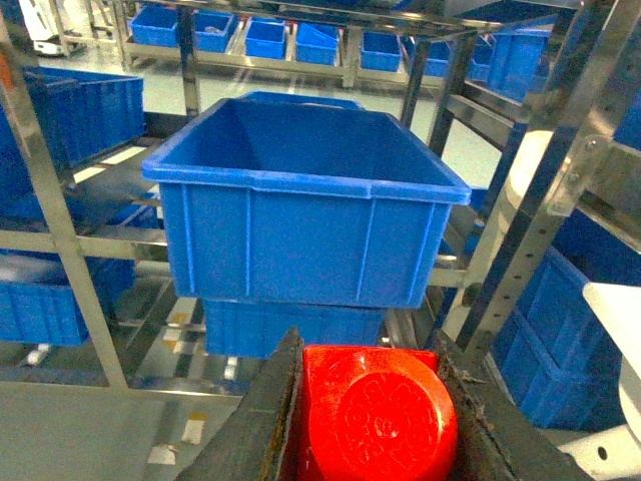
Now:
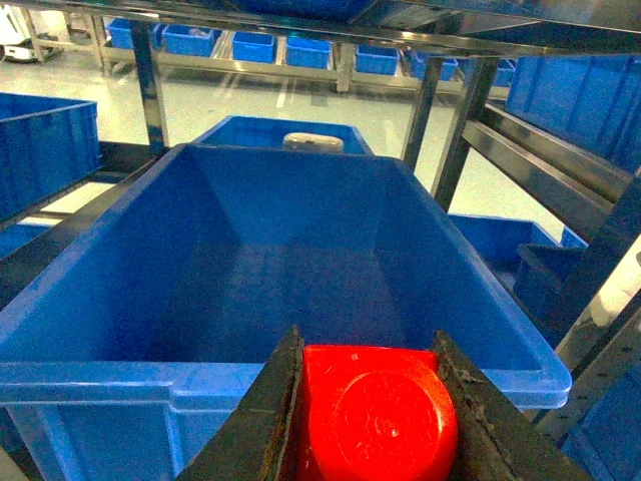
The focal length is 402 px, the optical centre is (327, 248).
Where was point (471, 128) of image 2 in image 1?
[454, 101]
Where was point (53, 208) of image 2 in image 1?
[108, 161]
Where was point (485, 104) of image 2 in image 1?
[465, 81]
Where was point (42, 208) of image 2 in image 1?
[101, 161]
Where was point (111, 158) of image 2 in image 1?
[152, 127]
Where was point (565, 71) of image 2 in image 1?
[530, 55]
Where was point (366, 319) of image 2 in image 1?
hidden
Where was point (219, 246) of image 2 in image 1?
hidden
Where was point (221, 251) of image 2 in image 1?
hidden
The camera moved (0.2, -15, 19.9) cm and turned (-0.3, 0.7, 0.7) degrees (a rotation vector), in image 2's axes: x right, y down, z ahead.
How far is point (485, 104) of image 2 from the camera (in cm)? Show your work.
Same point in image 1: (465, 81)
Lens distortion: small
Corrected for the turn = (465, 81) rotated by (0.3, -0.7, -0.7) degrees = (458, 78)
Disparity in x = 458 - 485 = -27 px
Pixels from centre = 458 - 327 = 131 px
Depth = (focal length · move right - pixels from centre · move ahead) / disparity = (402 · 0.2 - 131 · 19.9) / (-27) = (80.4 - 2606.9) / (-27) = -2526.5 / (-27) = 93.6 cm
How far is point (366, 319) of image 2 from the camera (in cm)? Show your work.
Same point in image 1: hidden, so can't triangulate
Depth by eye ≈ 55.6 cm
